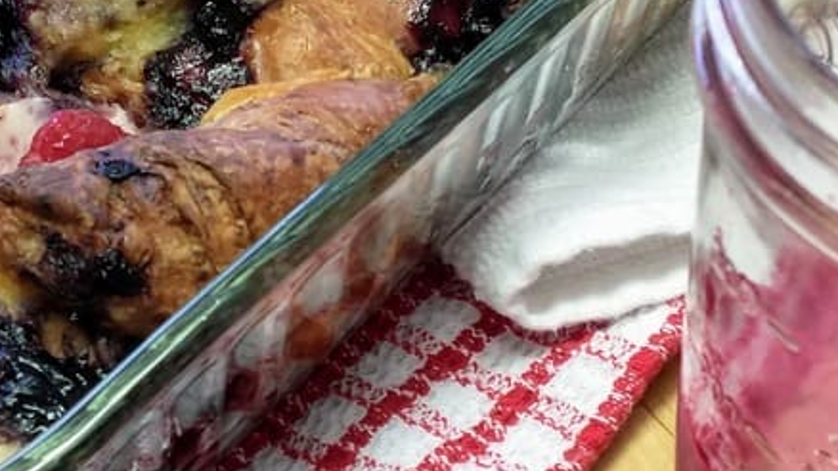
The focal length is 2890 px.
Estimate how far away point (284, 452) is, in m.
0.43
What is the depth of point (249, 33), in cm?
43.4
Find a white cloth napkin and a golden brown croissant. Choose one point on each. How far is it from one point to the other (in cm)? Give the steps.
White cloth napkin: at (595, 201), depth ≈ 44.4 cm
Golden brown croissant: at (176, 200), depth ≈ 39.1 cm
Offset across the image ≈ 6.2 cm
Depth offset = 44.4 − 39.1 = 5.3 cm
Distance = √(offset across the image² + depth offset²) = √(6.2² + 5.3²) = 8.2 cm
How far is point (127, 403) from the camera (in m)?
0.37
